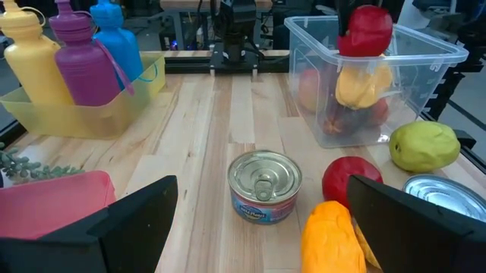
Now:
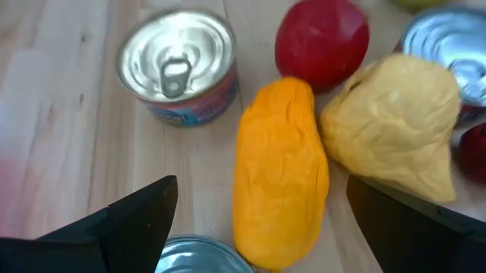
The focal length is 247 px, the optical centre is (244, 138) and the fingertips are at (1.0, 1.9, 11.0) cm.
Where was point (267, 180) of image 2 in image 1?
[329, 260]
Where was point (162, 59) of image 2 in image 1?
[255, 177]
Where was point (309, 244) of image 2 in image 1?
out of view
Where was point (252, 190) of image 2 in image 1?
[319, 266]
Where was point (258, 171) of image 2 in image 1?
[322, 253]
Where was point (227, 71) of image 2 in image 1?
[296, 192]
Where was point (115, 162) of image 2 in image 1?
[207, 239]
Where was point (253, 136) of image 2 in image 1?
[317, 232]
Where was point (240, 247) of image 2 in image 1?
out of view
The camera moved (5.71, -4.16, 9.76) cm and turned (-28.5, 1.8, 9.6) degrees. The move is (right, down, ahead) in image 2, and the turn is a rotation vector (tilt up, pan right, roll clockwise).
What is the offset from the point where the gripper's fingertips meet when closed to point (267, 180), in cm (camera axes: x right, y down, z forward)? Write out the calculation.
Same point in image 1: (329, 260)
Lens distortion: small
Without the rotation = (329, 260) rotated by (28.5, -1.8, -9.6) degrees = (320, 115)
Shift in y = 115 - 180 = -65 px
Pixels from centre = 115 - 138 = -23 px
Depth = (focal length × move down - pixels from centre × move ahead) / shift = (247 × (-4.16) - (-23) × 9.76) / (-65) = (-1027.52 - (-224.48)) / (-65) = -803.04 / (-65) = 12.4 cm
Right of the camera = (x - centre x) × depth / focal length = (267 - 244) × 12.4 / 247 = 1.2 cm
Down from the camera = (y - centre y) × depth / focal length = (180 - 138) × 12.4 / 247 = 2.1 cm
Offset = (right, down, depth) - fingertips = (1.2, 2.1, 12.4) - (1.0, 1.9, 11.0) = (0.2, 0.2, 1.4) cm
Between the fingers? maybe
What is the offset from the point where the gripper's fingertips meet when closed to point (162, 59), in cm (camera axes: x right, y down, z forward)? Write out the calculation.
Same point in image 1: (255, 177)
Lens distortion: small
Without the rotation = (255, 177) rotated by (28.5, -1.8, -9.6) degrees = (243, 49)
Shift in x = 243 - 162 = 81 px
Pixels from centre = 243 - 244 = -1 px
Depth = (focal length × move right - pixels from centre × move ahead) / shift = (247 × 5.71 - (-1) × 9.76) / 81 = (1410.37 - (-9.76)) / 81 = 1420.13 / 81 = 17.5 cm
Right of the camera = (x - centre x) × depth / focal length = (162 - 244) × 17.5 / 247 = -5.8 cm
Down from the camera = (y - centre y) × depth / focal length = (59 - 138) × 17.5 / 247 = -5.6 cm
Offset = (right, down, depth) - fingertips = (-5.8, -5.6, 17.5) - (1.0, 1.9, 11.0) = (-6.8, -7.5, 6.5) cm
Between the fingers? no
